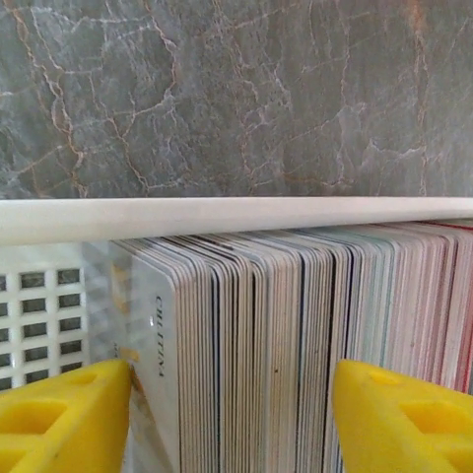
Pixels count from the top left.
Q1. Checking: how far is the credit cards at (307, 325) from my camera right now (mm)? Reply in plain English.
A1. The credit cards at (307, 325) sit 90 mm from the camera.

Q2. How far in front of the tool tip does the card holder at (209, 212) sit along the approach axis, ignoring sideways offset (mm)? Reply in plain English.
A2. For the fingertips to be even with the card holder at (209, 212), the arm must advance 13 mm.

Q3. Would lining up on the credit cards at (307, 325) mean heading right? Return a boolean.
A3. true

Q4. Where does the card holder at (209, 212) sit laterally compared with the fingertips (mm)? Reply in plain English.
A4. The side offset from the fingertips to the card holder at (209, 212) works out to 6 mm left.

Q5. In the gripper's frame, what's the up/down move from the current aim to the credit cards at (307, 325) (mm)? Reply in plain English.
A5. The end-effector-frame vertical offset from the gripper line to the credit cards at (307, 325) comes out to 13 mm up.

